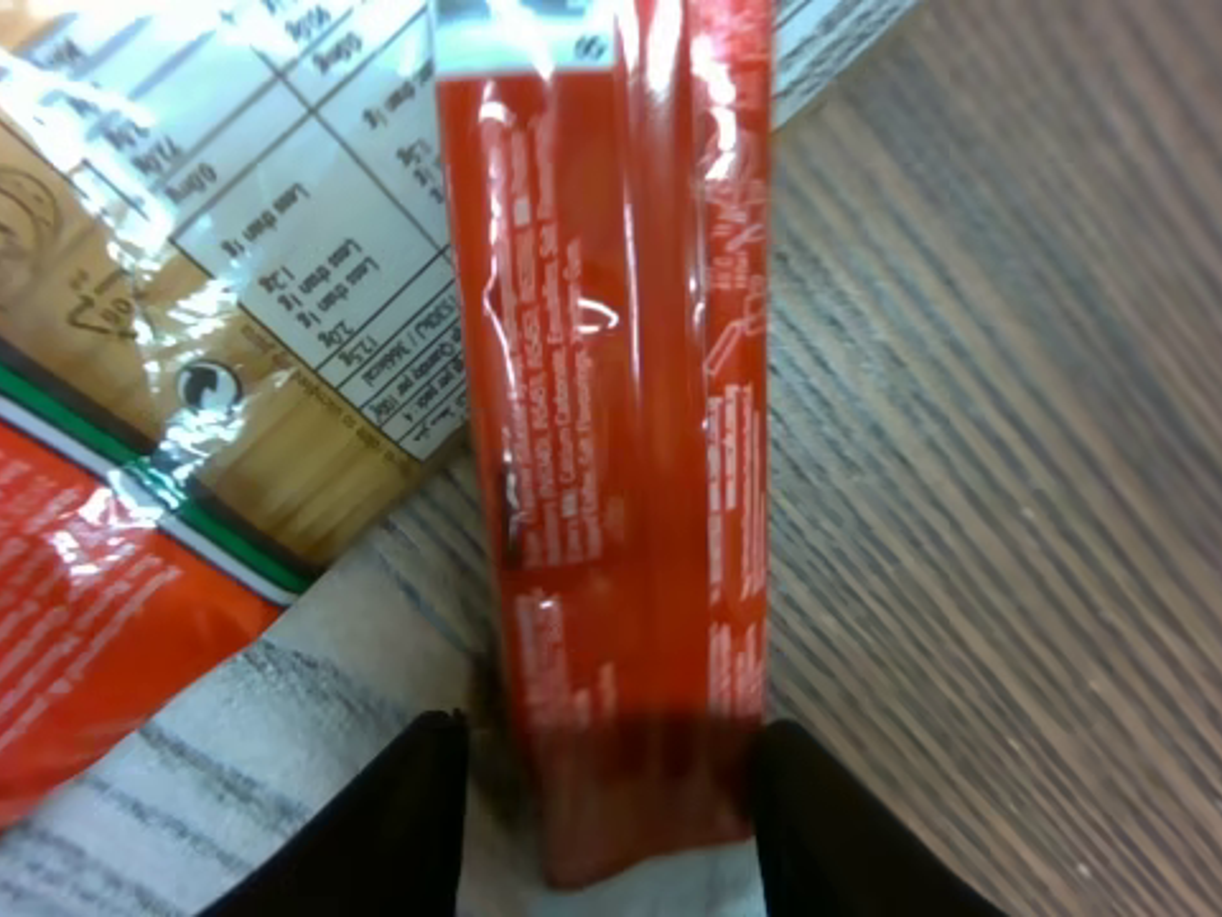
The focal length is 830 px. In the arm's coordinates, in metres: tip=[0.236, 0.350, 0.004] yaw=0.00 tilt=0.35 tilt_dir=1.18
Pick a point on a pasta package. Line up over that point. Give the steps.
Pasta package: pixel (604, 92)
Spot straight below the gripper: (614, 758)
Offset right in the picture ≈ -0.004 m
Offset up in the picture ≈ 0.066 m
Picture right, in the arm's axes = (cos(yaw), sin(yaw)) = (cos(0.00), sin(0.00)) = (1.000, 0.000)
Picture up, in the arm's axes = (-sin(yaw), cos(yaw)) = (0.000, 1.000)
Move = offset right × picture right + offset up × picture up = -0.004 × (1.000, 0.000) + 0.066 × (0.000, 1.000) = (-0.004, 0.066) m
Goal = tip + move = (0.236, 0.350) + (-0.004, 0.066) = (0.232, 0.416) m
Length of the move = √((-0.004)² + 0.066²) = 0.066 m
Lined up before the move (within 0.02 m)? 0.066 ≥ 0.02, so no
